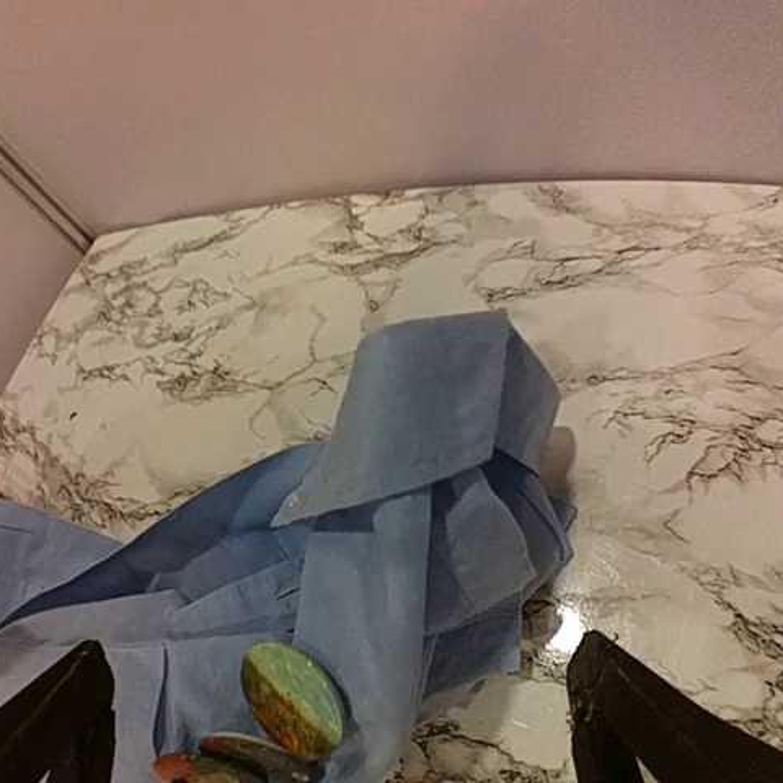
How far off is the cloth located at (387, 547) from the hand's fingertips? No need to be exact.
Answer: 6 centimeters.
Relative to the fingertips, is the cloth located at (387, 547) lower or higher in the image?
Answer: Higher.
